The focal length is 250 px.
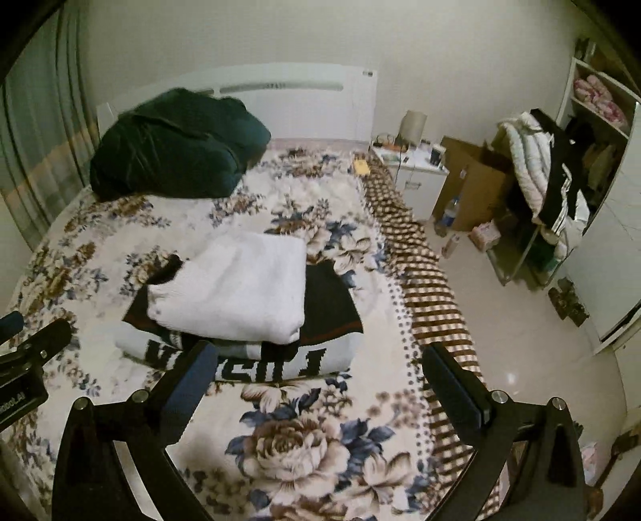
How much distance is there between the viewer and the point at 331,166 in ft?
3.885

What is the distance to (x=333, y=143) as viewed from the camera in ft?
4.828

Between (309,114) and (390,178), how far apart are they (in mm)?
727

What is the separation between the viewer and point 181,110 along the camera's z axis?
89.2cm

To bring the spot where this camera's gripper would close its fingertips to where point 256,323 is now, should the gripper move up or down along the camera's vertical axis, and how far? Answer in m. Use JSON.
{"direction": "down", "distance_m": 0.056}

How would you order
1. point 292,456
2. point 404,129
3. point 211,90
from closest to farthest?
point 292,456
point 211,90
point 404,129

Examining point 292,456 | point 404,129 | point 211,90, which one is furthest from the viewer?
point 404,129

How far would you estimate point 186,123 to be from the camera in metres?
0.884

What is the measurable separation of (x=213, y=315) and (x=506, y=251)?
2228 millimetres

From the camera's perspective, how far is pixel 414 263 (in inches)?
29.71

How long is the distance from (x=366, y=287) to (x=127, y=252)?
2.741ft

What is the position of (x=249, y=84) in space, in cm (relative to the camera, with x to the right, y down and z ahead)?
(-42.5, -116.9, 116.0)

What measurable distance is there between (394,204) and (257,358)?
2.671 feet

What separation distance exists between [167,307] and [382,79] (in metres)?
1.761

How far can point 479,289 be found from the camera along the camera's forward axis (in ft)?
4.754

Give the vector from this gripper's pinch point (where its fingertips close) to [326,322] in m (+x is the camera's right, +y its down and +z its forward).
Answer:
(0.017, 0.072, 0.399)

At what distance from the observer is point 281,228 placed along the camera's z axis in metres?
0.838

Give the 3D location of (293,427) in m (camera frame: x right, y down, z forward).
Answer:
(-0.051, 0.317, 0.432)

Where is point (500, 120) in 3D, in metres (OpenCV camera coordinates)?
(1.620, -1.356, 1.420)

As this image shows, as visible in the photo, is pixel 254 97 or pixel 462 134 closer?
pixel 254 97

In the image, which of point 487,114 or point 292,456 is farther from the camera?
point 487,114

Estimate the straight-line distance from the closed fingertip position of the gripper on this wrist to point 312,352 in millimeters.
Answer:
375

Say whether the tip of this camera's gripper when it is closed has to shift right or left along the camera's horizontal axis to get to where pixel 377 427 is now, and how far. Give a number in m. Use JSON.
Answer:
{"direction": "right", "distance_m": 0.126}

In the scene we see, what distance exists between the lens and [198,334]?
0.432m

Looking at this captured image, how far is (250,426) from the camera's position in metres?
0.425

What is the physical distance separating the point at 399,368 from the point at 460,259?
4.634 feet
